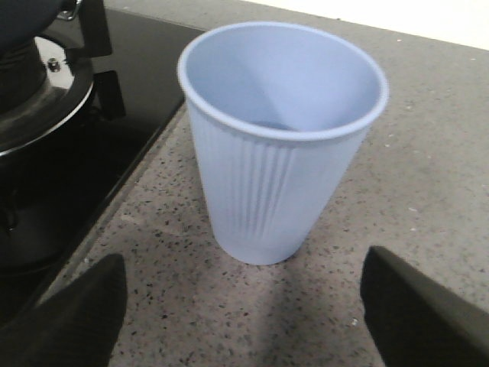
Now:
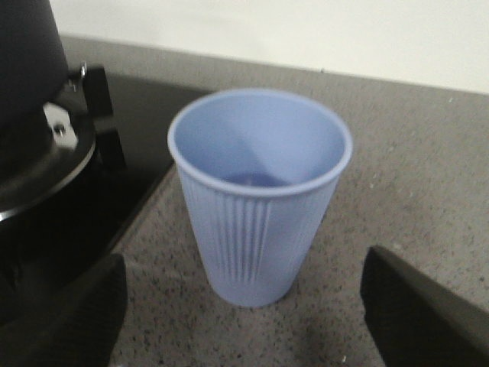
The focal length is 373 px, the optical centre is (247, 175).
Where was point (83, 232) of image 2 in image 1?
[80, 178]
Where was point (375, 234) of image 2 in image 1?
[390, 196]
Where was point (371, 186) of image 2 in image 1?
[387, 145]
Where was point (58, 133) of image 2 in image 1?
[52, 70]
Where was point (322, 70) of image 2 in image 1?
[339, 18]
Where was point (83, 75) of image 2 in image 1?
[79, 3]
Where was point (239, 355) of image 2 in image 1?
[246, 313]
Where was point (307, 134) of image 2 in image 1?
[333, 78]
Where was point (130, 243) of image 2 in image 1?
[130, 192]
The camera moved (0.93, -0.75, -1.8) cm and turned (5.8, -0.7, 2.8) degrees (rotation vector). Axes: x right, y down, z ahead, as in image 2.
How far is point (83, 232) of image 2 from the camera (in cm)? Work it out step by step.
Same point in image 1: (80, 178)
Lens distortion: small
With the camera's turn undone = (80, 178) rotated by (-5.8, 0.7, -2.8) degrees = (86, 224)
Shift in y = 224 - 232 = -8 px, too small to triangulate
Depth ≈ 25.0 cm
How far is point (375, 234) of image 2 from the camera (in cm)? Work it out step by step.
Same point in image 1: (390, 196)
Lens distortion: small
With the camera's turn undone = (390, 196) rotated by (-5.8, 0.7, -2.8) degrees = (399, 227)
Shift in x = 399 - 375 = 24 px
Pixels from centre = 399 - 247 = 152 px
Depth = (focal length × move right - pixels from centre × move ahead) / shift = (373 × 0.93 - 152 × (-1.8)) / 24 = (346.89 - (-273.6)) / 24 = 620.49 / 24 = 25.9 cm
